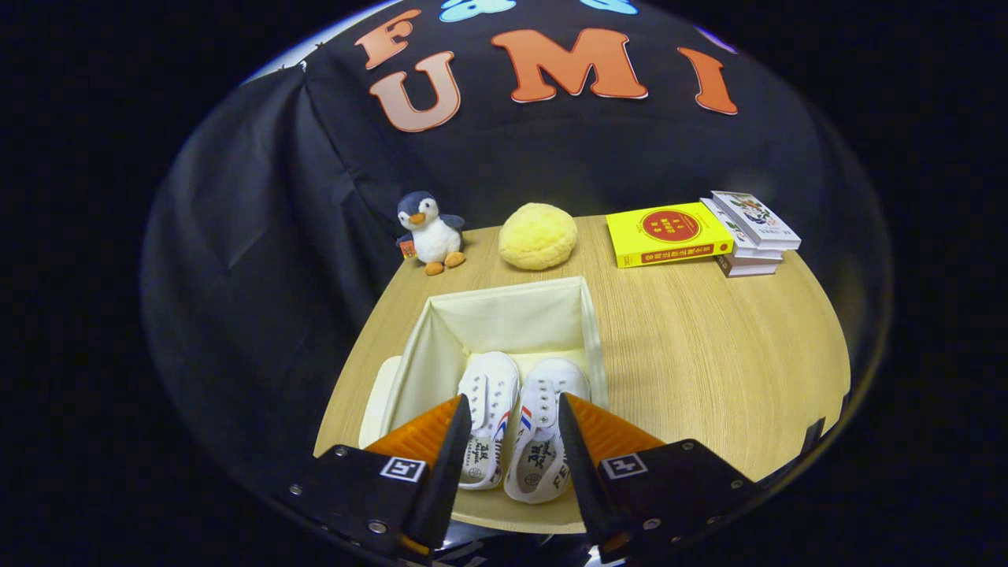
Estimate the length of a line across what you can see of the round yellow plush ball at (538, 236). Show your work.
True size ≈ 15.9 cm
Endpoints: (498, 236), (576, 236)
Size in pixels = 576 − 498 = 78 px
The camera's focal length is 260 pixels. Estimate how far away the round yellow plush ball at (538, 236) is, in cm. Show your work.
Distance = focal length × true size / size in pixels = 260 × 15.9 / 78 = 53.0 cm
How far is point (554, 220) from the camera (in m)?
0.49
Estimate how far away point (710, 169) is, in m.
0.49
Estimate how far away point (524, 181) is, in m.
0.70
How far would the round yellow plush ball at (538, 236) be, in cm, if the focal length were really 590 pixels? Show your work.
Distance = focal length × true size / size in pixels = 590 × 15.9 / 78 = 120.3 cm
